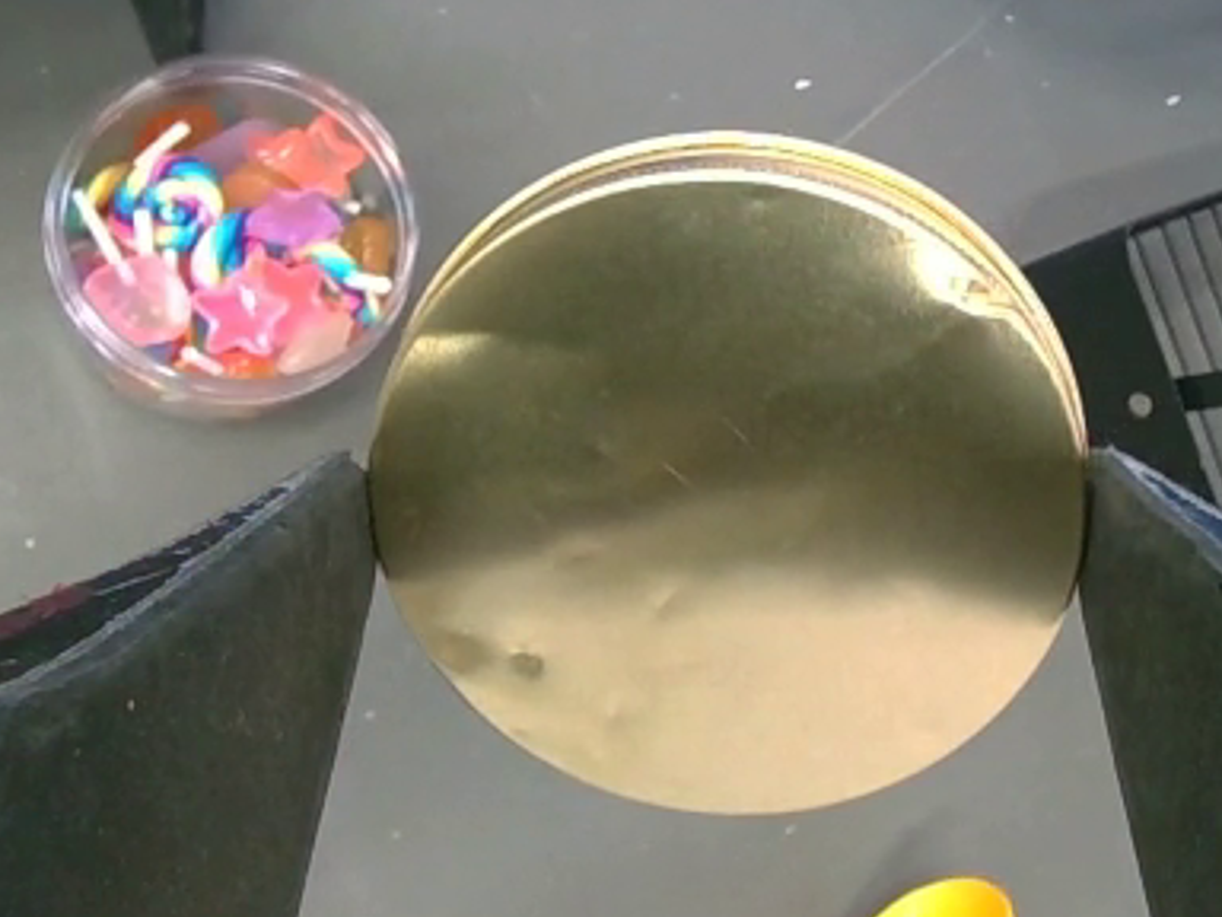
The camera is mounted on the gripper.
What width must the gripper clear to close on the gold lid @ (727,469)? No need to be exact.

Just about 8 cm.

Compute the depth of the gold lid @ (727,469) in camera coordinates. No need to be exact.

Roughly 14 cm from the viewpoint.

